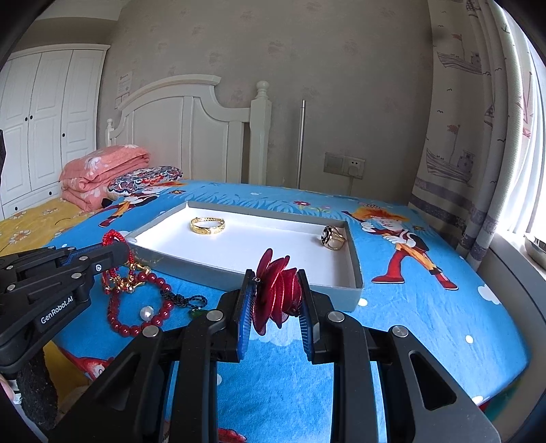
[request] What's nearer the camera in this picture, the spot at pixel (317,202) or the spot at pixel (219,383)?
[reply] The spot at pixel (219,383), I think.
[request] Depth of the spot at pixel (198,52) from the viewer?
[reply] It's about 84.1 centimetres away.
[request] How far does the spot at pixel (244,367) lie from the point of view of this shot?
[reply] Its depth is about 13.2 centimetres.
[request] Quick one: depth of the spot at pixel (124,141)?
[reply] It's about 121.6 centimetres away.
